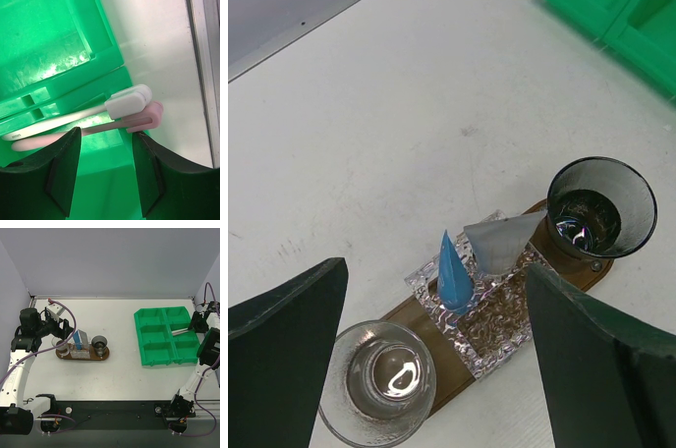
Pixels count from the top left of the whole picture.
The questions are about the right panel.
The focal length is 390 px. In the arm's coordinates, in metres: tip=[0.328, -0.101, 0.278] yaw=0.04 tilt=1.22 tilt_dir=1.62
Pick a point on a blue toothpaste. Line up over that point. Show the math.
Blue toothpaste: at (454, 275)
Where the gripper would land: (450, 314)
Error right in the picture ≈ 0.005 m
Error up in the picture ≈ 0.018 m
Picture right, in the arm's axes = (cos(yaw), sin(yaw)) = (cos(0.04), sin(0.04)) = (0.999, 0.040)
Picture up, in the arm's axes = (-sin(yaw), cos(yaw)) = (-0.040, 0.999)
Move = error right × picture right + error up × picture up = 0.005 × (0.999, 0.040) + 0.018 × (-0.040, 0.999) = (0.004, 0.018) m
Goal = tip + move = (0.328, -0.101) + (0.004, 0.018) = (0.332, -0.083) m
Distance to move = √(0.004² + 0.018²) = 0.018 m
Already lined up (within 0.02 m)? 0.018 < 0.02, so yes
